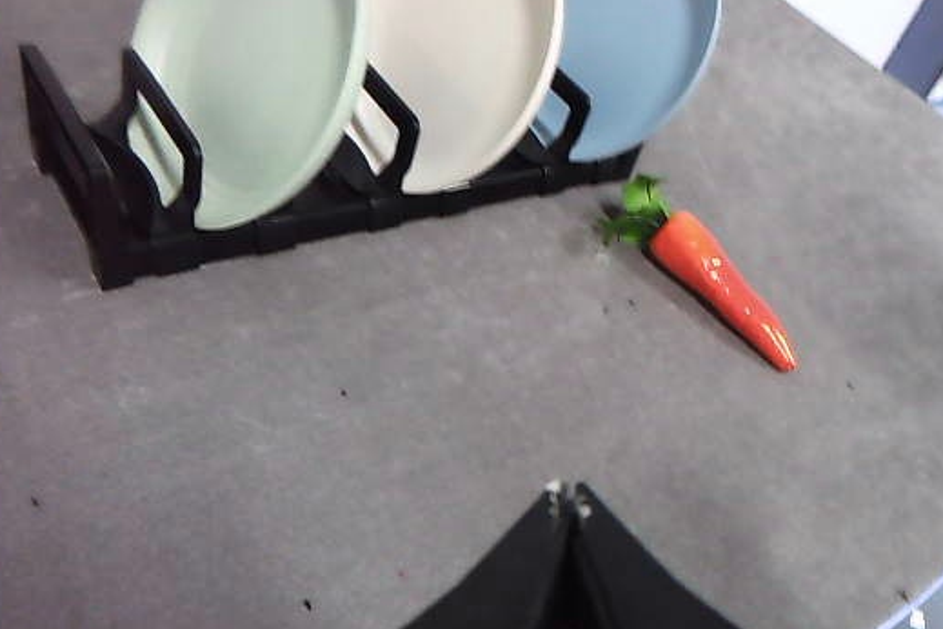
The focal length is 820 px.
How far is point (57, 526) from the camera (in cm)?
35.1
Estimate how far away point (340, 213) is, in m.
0.518
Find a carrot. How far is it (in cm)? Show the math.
Position in the image: (673, 235)
Edges: (623, 204), (780, 320)
Apparent size = √((780 - 623)² + (320 - 204)²) = 195 px
True size ≈ 14.1 cm
Depth = focal length · true size / apparent size = 820 · 14.1 / 195 = 59.3 cm
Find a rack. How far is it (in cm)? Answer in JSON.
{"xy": [137, 235], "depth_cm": 45.0}
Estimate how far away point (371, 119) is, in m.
0.583
